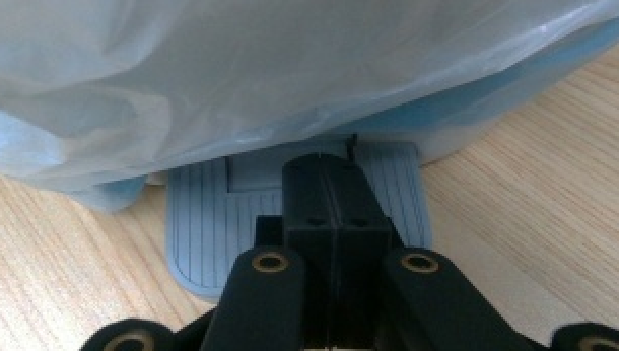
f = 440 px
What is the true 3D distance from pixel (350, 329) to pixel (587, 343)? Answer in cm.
3.6cm
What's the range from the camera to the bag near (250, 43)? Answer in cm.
6.1cm
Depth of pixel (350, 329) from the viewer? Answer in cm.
8.1cm
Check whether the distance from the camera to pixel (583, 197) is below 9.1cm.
nope
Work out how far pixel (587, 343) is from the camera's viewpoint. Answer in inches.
2.3in
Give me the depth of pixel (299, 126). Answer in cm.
8.1cm
